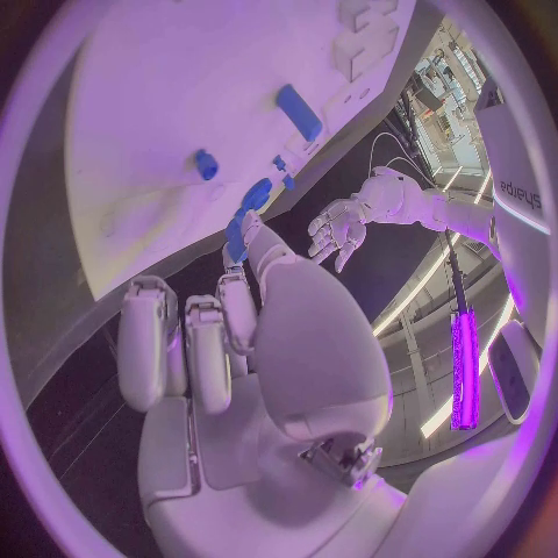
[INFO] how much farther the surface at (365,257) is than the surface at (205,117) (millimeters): 1121
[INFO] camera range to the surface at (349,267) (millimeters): 1217
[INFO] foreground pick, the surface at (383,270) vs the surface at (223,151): surface at (223,151)
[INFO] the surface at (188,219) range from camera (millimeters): 161
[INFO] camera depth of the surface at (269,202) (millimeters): 385
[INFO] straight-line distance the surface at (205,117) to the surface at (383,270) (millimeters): 1508
